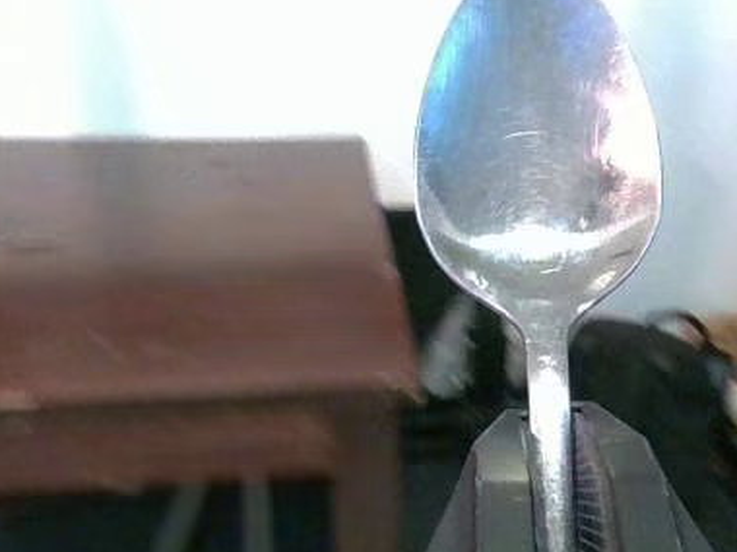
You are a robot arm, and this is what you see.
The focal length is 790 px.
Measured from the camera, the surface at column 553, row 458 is 90 millimeters away.
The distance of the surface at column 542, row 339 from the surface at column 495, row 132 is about 38 millimeters.
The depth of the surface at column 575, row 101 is 128 millimeters.
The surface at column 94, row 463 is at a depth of 466 millimeters.
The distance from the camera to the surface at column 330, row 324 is 522 millimeters.
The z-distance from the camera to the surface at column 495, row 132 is 129 millimeters.
